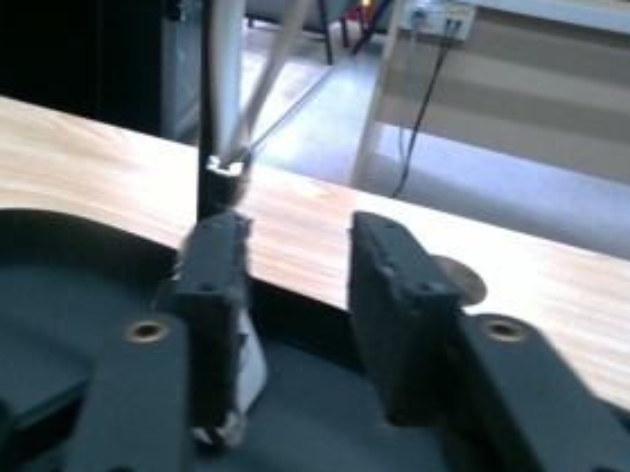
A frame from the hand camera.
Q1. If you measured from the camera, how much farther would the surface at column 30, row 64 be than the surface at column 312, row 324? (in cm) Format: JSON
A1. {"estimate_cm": 104.3}

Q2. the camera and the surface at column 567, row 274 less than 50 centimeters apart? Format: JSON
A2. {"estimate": true}

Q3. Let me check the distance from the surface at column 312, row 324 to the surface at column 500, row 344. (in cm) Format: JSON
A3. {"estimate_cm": 16.9}

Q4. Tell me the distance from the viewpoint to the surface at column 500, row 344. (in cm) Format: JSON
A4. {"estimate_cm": 6.8}

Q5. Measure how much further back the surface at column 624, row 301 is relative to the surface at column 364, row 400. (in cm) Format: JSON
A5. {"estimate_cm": 11.3}

